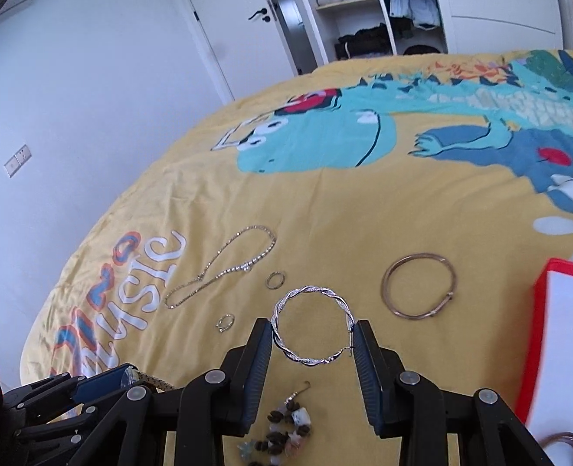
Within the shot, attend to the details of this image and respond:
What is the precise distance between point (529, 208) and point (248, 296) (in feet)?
1.074

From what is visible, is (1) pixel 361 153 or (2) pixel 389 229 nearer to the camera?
(2) pixel 389 229

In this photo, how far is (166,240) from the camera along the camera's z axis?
411mm

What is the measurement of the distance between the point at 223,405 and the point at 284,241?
247 millimetres

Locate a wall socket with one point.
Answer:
(18, 160)

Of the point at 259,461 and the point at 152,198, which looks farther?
the point at 152,198

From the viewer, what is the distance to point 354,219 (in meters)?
0.292

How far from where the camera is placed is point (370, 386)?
78 millimetres

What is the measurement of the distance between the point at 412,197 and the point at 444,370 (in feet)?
0.642

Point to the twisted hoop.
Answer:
[312,325]

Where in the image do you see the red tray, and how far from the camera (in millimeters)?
(540,309), 120 millimeters

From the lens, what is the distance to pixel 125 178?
1445mm

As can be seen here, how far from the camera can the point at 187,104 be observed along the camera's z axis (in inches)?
73.02

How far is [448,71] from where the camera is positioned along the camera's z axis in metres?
0.609

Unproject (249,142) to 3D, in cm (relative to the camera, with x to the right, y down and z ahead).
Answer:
(-8.8, -21.0, 59.1)

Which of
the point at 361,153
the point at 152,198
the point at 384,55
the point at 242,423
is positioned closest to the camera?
the point at 242,423

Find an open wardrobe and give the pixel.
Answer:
[362,10]

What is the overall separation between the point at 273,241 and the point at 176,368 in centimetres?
18.2

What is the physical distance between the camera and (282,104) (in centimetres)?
76.7

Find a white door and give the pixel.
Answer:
(228, 19)

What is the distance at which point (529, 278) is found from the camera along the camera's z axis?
0.160 meters

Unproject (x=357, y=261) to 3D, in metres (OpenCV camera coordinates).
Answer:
(0.069, 0.027, 0.253)
